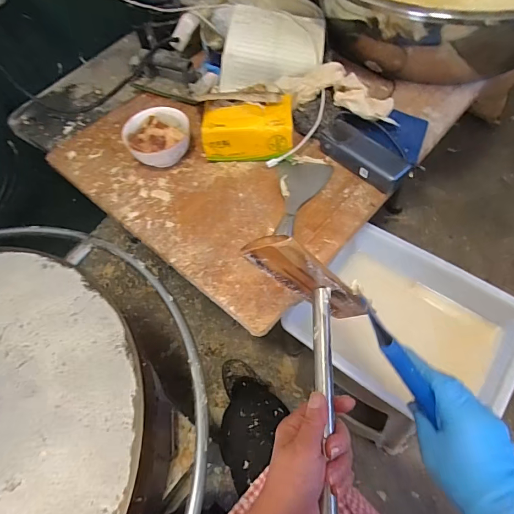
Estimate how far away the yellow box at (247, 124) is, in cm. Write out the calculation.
Edge pixels: (201, 139), (293, 125)
Physical size ≈ 16.3 cm
Size in pixels = √((293 - 201)² + (139 - 125)²) = 93 px
Focal length ≈ 380 px
Depth = focal length × physical size / size in pixels = 380 × 16.3 / 93 = 66.6 cm
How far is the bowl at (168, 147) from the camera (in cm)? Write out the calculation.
Edge pixels: (121, 137), (190, 137)
Physical size ≈ 12.5 cm
Size in pixels = 190 - 121 = 69 px
Depth = focal length × physical size / size in pixels = 380 × 12.5 / 69 = 68.8 cm
